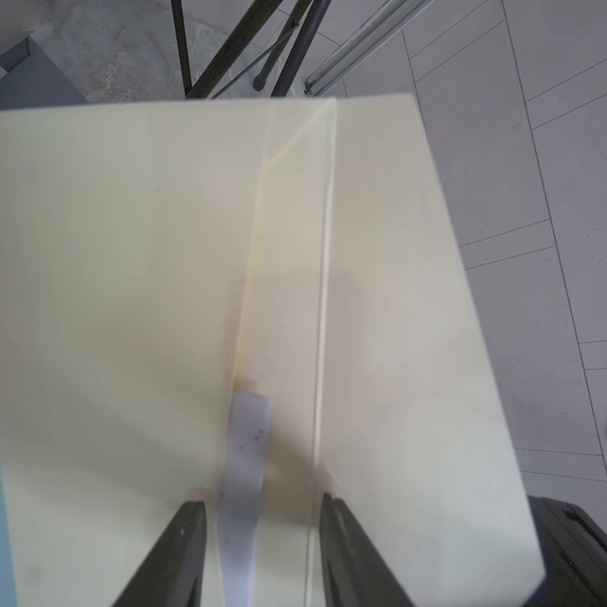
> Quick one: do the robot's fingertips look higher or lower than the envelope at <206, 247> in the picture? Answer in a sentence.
In the picture, the robot's fingertips appear lower than the envelope at <206, 247>.
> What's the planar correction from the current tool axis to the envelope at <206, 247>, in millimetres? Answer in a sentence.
The in-plane displacement from the gripper axis to the envelope at <206, 247> amounts to 16 millimetres left and 63 millimetres up.
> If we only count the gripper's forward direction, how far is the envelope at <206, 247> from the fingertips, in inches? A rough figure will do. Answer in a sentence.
Moving straight along its axis, the tool tip reaches the level of the envelope at <206, 247> after 1 inch.
